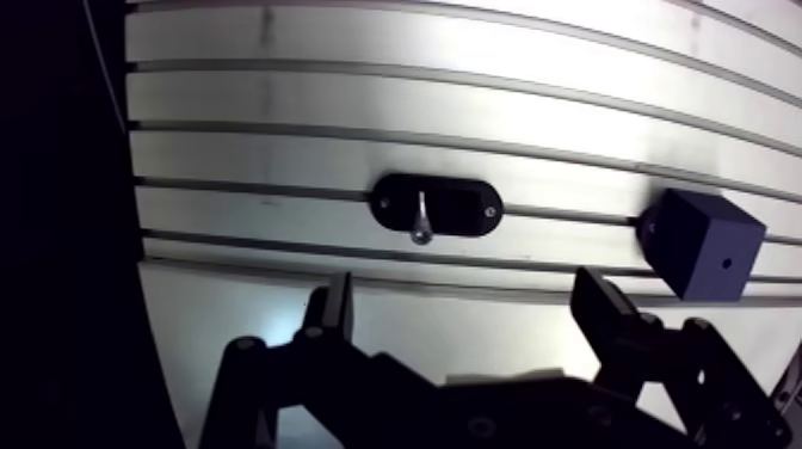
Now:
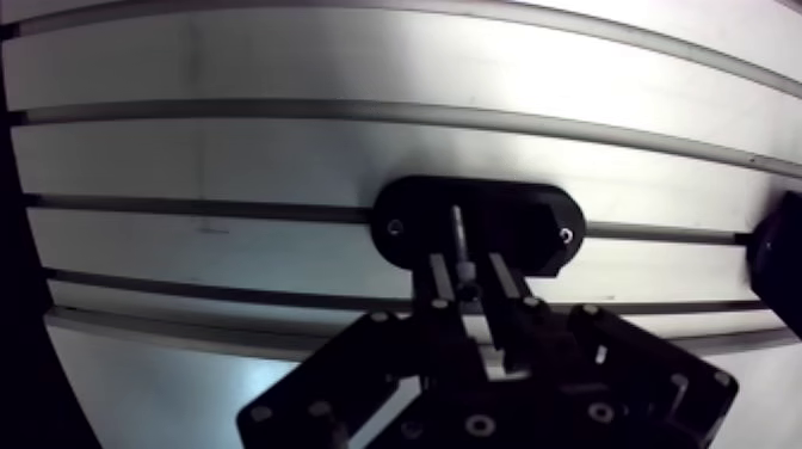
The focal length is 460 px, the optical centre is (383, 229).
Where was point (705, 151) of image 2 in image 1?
[596, 160]
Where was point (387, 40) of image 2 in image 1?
[382, 93]
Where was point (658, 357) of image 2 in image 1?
on the gripper
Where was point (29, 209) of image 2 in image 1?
[136, 187]
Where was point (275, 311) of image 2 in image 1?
[307, 257]
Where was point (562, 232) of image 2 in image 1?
[488, 209]
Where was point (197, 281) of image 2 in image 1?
[257, 236]
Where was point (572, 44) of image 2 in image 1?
[495, 95]
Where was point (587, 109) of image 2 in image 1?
[505, 134]
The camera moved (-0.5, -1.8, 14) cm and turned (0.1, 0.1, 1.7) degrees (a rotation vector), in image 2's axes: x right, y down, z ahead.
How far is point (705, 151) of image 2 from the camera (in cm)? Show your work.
Same point in image 1: (596, 160)
Lens distortion: too large to triangulate
Depth ≈ 20.4 cm
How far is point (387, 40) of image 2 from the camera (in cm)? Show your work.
Same point in image 1: (382, 93)
Lens distortion: too large to triangulate
Depth ≈ 18.1 cm
